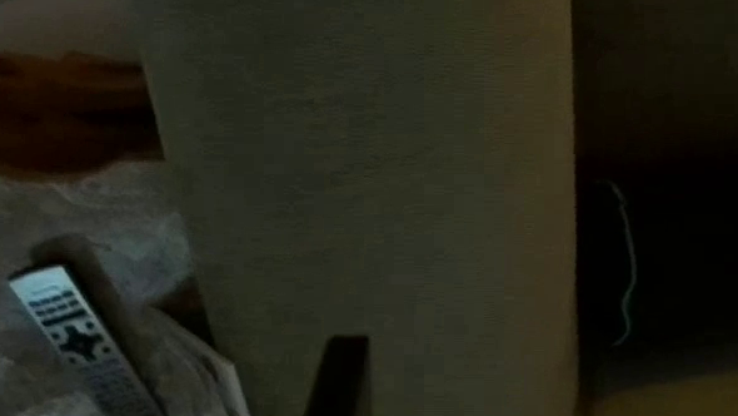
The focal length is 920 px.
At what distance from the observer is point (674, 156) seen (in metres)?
0.858

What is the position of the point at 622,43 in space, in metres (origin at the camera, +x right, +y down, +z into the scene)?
(0.229, -0.148, 0.817)

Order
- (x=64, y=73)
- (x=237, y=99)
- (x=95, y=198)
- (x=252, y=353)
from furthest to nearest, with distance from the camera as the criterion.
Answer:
(x=64, y=73) → (x=95, y=198) → (x=252, y=353) → (x=237, y=99)

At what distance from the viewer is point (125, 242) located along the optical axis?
784 millimetres

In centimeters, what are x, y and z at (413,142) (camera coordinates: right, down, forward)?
(2.9, -4.2, 58.5)

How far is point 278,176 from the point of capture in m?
0.594

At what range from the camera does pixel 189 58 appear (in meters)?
0.583

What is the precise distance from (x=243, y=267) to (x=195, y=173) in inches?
2.78

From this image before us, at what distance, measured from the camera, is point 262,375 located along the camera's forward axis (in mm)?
678

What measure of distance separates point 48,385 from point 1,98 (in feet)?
0.859

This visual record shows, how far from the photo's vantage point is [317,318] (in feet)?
2.090

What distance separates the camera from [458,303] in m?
0.640

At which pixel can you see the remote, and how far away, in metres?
(90,352), 0.811 metres

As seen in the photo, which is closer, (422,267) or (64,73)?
(422,267)

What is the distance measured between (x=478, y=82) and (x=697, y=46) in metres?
0.320

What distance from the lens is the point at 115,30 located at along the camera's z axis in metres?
1.105

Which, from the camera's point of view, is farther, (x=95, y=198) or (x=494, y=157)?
(x=95, y=198)

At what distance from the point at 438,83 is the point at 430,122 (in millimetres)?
25
